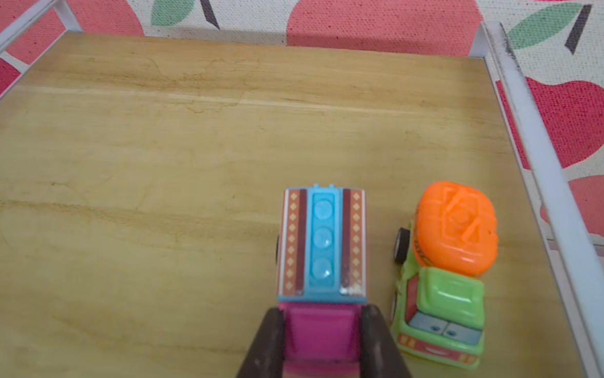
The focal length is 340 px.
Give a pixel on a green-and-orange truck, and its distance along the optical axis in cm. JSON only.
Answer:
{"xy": [444, 278], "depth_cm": 10.9}

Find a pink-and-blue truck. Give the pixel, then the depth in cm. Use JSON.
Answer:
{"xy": [322, 243], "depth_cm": 9.6}

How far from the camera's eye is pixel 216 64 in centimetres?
21.3

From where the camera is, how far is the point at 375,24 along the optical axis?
300 mm

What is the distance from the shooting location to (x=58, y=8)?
0.224m

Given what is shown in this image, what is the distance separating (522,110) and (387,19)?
0.184 m

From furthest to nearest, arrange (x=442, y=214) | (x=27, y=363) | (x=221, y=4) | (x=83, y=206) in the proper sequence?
(x=221, y=4), (x=83, y=206), (x=27, y=363), (x=442, y=214)

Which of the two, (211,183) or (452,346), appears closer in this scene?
(452,346)

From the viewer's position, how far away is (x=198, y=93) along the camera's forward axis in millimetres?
200

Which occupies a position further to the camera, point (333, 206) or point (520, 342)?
point (520, 342)

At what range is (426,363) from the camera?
0.414ft

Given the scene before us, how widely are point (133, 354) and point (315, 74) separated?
154 millimetres

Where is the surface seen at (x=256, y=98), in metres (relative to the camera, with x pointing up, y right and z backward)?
(0.050, -0.026, -0.196)

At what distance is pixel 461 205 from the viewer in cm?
11.4

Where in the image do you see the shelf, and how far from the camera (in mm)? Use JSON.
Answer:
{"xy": [122, 166], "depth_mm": 176}

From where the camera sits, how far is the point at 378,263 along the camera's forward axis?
14.4cm

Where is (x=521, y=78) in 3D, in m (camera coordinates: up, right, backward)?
(0.052, 0.110, -0.160)

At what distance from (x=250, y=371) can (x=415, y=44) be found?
30.9cm

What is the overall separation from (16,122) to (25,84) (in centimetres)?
3.1

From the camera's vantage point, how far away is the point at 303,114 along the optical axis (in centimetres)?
18.8
